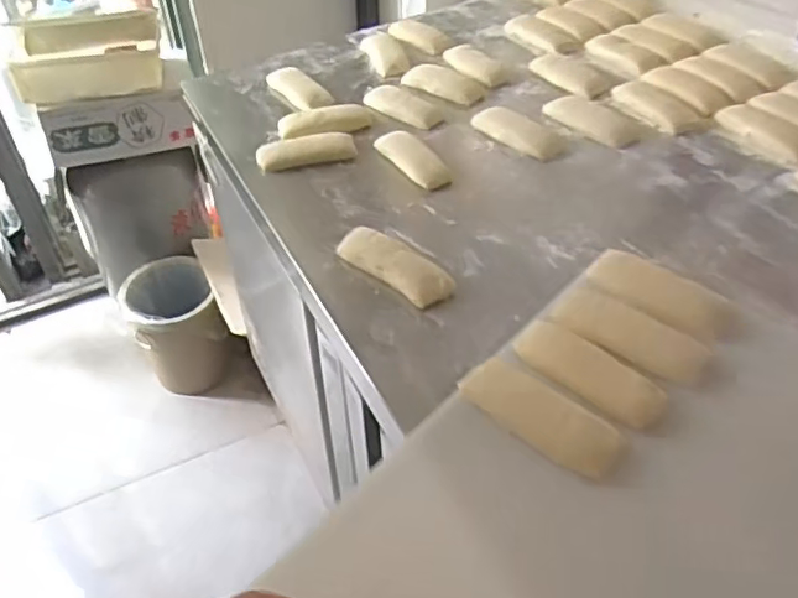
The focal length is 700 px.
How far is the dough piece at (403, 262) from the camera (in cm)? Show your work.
Opposite edges: (346, 233), (447, 298)
Real size: about 12.3 cm
Size in the image = sqrt((447 - 346)^2 + (298 - 233)^2) = 120 px
Distance = focal length * real size / size in the image = 700 * 12.3 / 120 = 71.8 cm
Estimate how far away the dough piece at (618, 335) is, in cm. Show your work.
Opposite edges: (557, 298), (704, 371)
Real size: about 14.4 cm
Size in the image = sqrt((704 - 557)^2 + (371 - 298)^2) = 164 px
Distance = focal length * real size / size in the image = 700 * 14.4 / 164 = 61.5 cm
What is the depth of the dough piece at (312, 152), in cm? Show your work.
Opposite edges: (255, 160), (355, 143)
Real size: about 12.9 cm
Size in the image = sqrt((355 - 255)^2 + (160 - 143)^2) = 101 px
Distance = focal length * real size / size in the image = 700 * 12.9 / 101 = 89.4 cm
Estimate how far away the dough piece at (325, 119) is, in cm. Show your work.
Opposite edges: (277, 126), (374, 117)
Real size: about 13.1 cm
Size in the image = sqrt((374 - 277)^2 + (126 - 117)^2) = 97 px
Distance = focal length * real size / size in the image = 700 * 13.1 / 97 = 94.5 cm
